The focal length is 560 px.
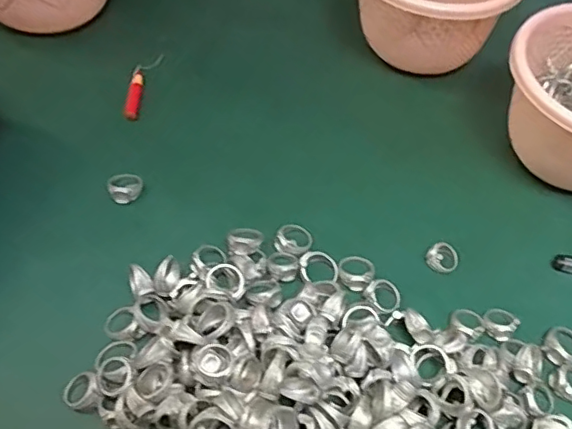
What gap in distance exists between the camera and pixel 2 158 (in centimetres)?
44.9

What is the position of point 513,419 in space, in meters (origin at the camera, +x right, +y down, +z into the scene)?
(0.138, 0.125, 0.321)

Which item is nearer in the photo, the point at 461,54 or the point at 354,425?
the point at 354,425

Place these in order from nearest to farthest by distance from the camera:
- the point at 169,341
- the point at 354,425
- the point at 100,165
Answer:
the point at 354,425, the point at 169,341, the point at 100,165

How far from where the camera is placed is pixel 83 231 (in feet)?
1.363

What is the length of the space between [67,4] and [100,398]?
0.360m

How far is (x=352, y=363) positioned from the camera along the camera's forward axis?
32.1cm

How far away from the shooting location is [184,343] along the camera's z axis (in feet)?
1.125

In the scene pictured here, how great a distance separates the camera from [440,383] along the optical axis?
329mm

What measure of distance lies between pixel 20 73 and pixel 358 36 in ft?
0.974

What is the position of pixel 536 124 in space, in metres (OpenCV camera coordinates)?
(0.185, -0.066, 0.409)

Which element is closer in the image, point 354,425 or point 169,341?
point 354,425

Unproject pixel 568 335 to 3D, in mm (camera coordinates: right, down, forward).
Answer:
(190, 81, 357)

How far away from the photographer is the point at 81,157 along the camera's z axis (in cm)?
46.6

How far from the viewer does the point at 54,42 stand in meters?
0.526

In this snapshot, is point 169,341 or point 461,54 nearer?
point 169,341

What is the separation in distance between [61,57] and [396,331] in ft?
1.198

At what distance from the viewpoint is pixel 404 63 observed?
1.672 ft

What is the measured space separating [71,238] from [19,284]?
4.7 centimetres

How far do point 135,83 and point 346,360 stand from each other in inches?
12.08

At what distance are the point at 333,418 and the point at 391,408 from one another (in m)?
0.035

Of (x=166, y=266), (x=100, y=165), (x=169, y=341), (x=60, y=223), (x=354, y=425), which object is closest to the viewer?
(x=354, y=425)

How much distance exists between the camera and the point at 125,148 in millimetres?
467
